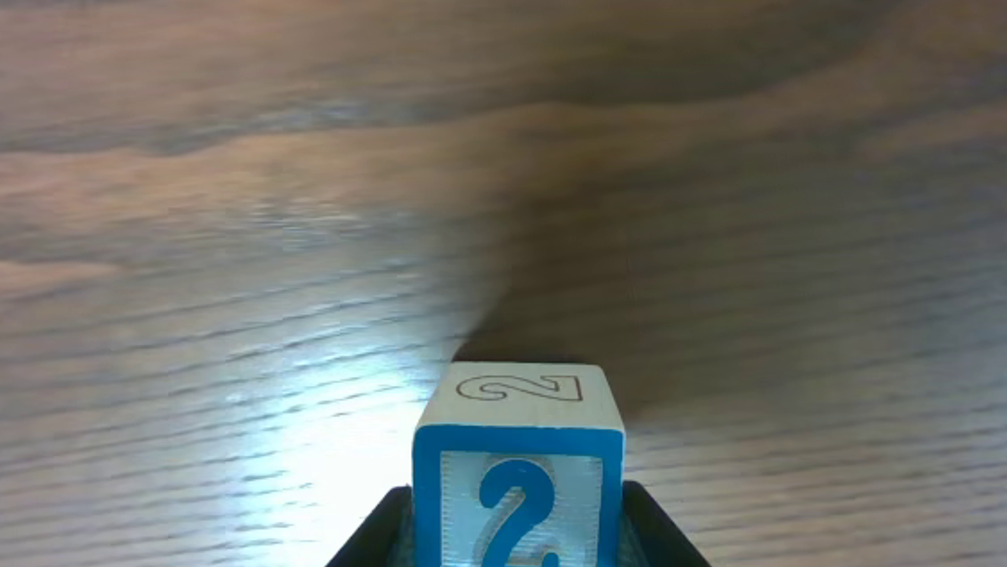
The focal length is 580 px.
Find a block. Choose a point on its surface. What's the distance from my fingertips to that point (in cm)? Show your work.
Where the fingertips would meet: pixel (505, 532), depth ~ 9.5 cm
Block: pixel (521, 439), depth ~ 7.9 cm
Ahead = object depth - fingertip depth = 7.9 - 9.5 = -1.6 cm
Right of the fingertips ~ 0.2 cm
Down from the fingertips ~ -1.9 cm
Distance = sqrt(ahead**2 + right**2 + down**2) = sqrt((-1.6)**2 + 0.2**2 + (-1.9)**2) = 2.5 cm
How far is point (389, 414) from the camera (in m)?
0.114
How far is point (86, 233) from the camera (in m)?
0.109
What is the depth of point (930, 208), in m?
0.098
